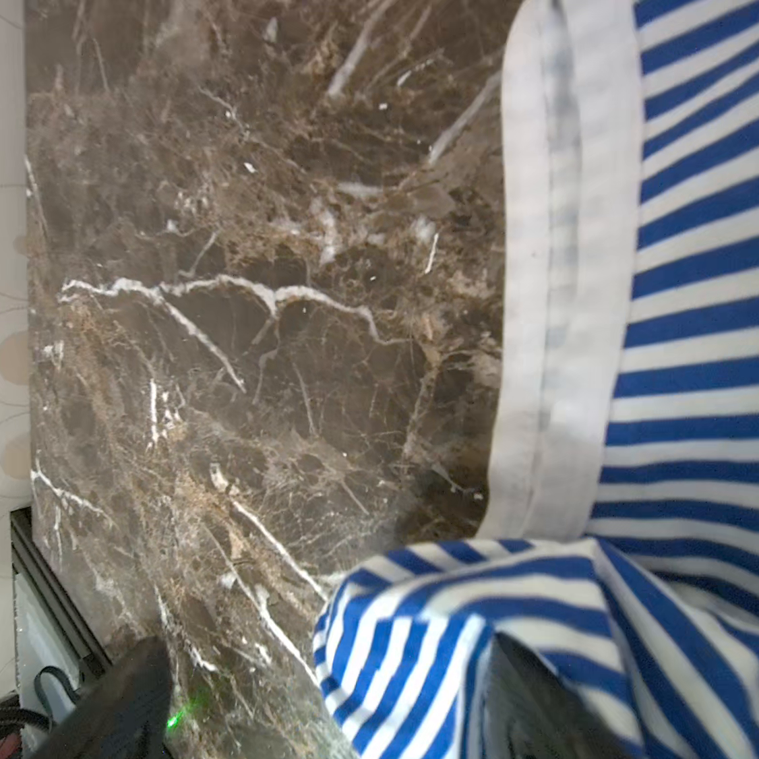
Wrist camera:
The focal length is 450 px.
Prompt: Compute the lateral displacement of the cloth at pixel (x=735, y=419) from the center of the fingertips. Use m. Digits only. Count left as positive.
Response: -0.074

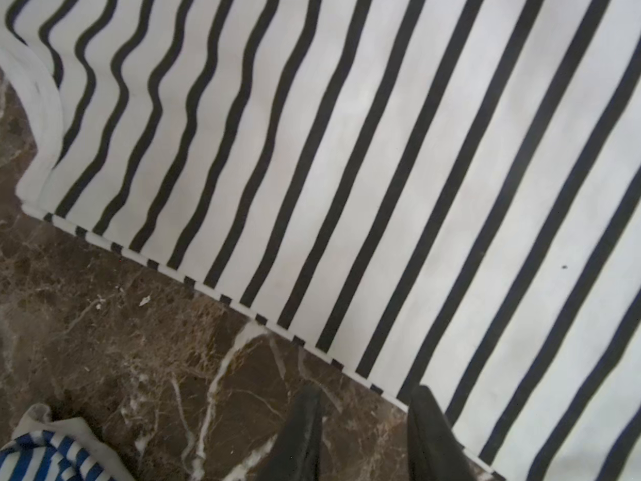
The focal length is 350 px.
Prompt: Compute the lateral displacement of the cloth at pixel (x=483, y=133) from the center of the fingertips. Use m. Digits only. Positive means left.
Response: -0.043

